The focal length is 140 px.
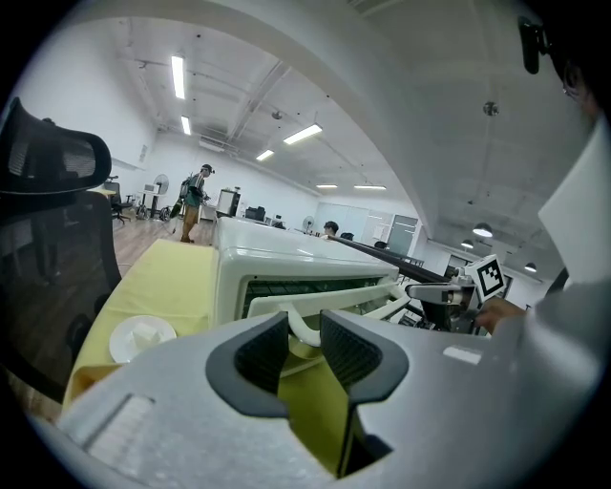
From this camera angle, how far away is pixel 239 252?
0.446ft

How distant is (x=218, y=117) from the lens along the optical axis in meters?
2.988

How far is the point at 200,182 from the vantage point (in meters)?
2.193

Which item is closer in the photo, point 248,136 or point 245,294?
point 245,294

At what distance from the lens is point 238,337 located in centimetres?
6.1

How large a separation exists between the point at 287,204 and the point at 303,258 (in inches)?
249.70

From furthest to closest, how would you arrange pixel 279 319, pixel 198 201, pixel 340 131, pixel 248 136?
pixel 248 136 > pixel 340 131 > pixel 198 201 > pixel 279 319

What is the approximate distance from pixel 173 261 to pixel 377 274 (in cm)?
78.1

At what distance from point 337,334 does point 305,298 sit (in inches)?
2.18

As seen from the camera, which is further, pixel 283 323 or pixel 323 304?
pixel 323 304

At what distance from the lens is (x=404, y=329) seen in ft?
0.199

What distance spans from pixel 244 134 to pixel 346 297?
217.71 inches

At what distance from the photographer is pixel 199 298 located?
38.1 centimetres

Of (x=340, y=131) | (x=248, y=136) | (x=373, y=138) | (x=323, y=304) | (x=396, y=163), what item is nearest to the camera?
(x=323, y=304)

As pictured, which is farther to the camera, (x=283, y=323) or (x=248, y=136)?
(x=248, y=136)

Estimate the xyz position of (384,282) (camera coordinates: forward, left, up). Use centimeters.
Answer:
(33.1, -20.5, -10.4)

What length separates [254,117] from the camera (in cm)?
304.4

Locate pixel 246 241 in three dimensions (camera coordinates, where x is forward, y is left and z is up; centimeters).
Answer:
(18.3, 7.6, 0.0)

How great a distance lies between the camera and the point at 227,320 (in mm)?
143

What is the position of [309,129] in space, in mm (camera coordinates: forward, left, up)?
(2388, -115, 2191)

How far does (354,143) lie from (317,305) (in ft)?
14.119

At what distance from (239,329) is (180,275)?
58.1 cm

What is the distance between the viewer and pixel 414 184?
2022 mm
